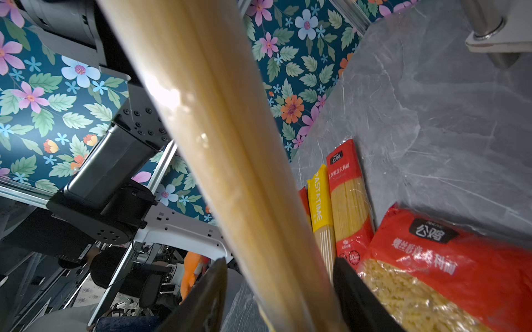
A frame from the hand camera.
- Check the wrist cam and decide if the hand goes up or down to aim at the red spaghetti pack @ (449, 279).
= down
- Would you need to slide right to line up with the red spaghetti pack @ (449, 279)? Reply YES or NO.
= YES
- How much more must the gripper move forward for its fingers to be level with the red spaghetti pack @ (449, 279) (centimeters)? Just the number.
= 5.6
